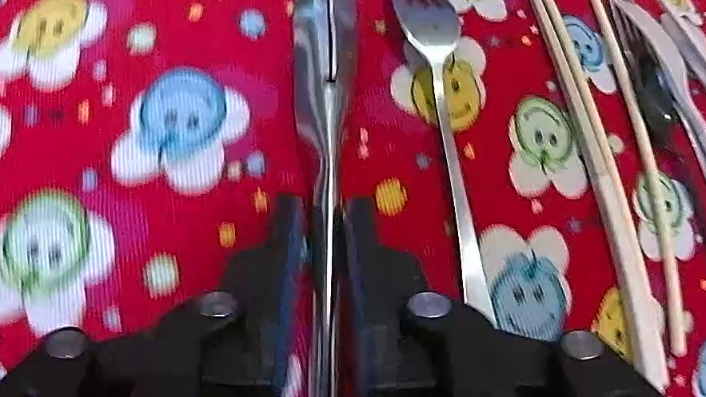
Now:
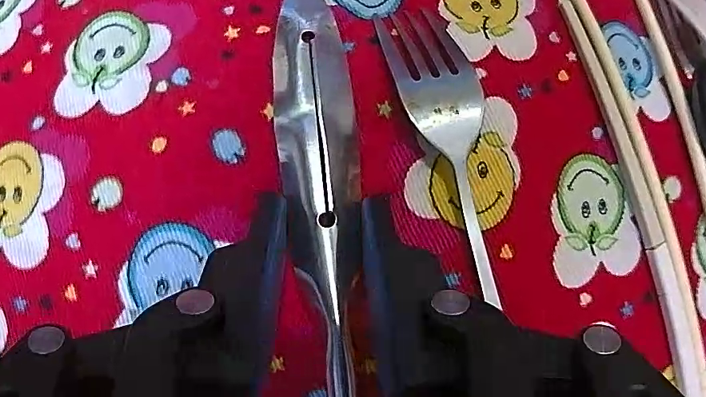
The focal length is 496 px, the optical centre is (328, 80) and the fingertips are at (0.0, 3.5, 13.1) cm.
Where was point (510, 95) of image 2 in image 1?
[482, 40]
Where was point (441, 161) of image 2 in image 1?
[422, 71]
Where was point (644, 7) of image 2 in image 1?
[600, 13]
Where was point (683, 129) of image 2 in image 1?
[627, 103]
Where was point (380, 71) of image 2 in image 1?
out of view
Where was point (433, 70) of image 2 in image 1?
[423, 3]
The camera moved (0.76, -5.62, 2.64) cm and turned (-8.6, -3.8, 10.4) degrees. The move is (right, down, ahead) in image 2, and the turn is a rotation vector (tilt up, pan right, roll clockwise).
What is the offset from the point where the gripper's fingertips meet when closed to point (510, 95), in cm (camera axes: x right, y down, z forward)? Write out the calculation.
Same point in image 1: (482, 40)
Lens distortion: small
With the camera's turn undone = (482, 40) rotated by (8.6, 3.8, -10.4) degrees = (506, -70)
Parallax in y = -70 − 95 = -165 px
Pixels from centre = -70 − 80 = -150 px
Depth = (focal length × move down − pixels from centre × move ahead) / parallax = (496 × (-5.62) − (-150) × 2.64) / (-165) = (-2787.52 − (-396)) / (-165) = -2391.52 / (-165) = 14.5 cm
Right of the camera ≈ 5.6 cm
Down from the camera ≈ 0.4 cm
Offset = (right, down, depth) − fingertips = (5.6, 0.4, 14.5) − (0.0, 3.5, 13.1) = (5.6, -3.1, 1.4) cm
Between the fingers? no
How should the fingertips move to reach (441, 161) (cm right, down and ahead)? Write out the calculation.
Same point in image 1: (422, 71)
Lens distortion: small
With the camera's turn undone = (422, 71) rotated by (8.6, 3.8, -10.4) degrees = (448, -25)
Parallax in y = -25 − 161 = -186 px
Pixels from centre = -25 − 80 = -105 px
Depth = (focal length × move down − pixels from centre × move ahead) / parallax = (496 × (-5.62) − (-105) × 2.64) / (-186) = (-2787.52 − (-277.2)) / (-186) = -2510.32 / (-186) = 13.5 cm
Right of the camera ≈ 3.2 cm
Down from the camera ≈ 2.3 cm
Offset = (right, down, depth) − fingertips = (3.2, 2.3, 13.5) − (0.0, 3.5, 13.1) = (3.2, -1.2, 0.4) cm
Between the fingers? maybe
